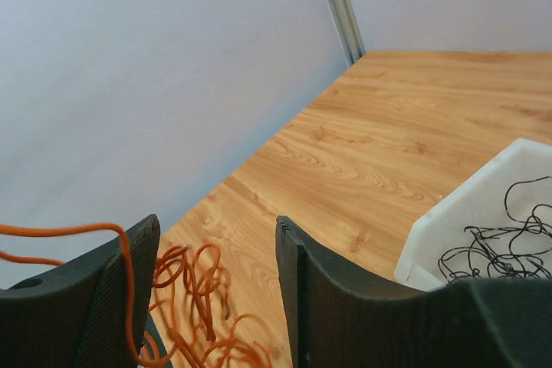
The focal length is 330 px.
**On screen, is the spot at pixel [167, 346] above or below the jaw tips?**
below

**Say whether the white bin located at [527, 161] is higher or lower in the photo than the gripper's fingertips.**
higher

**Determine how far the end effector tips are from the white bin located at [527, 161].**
approx. 33.6 cm

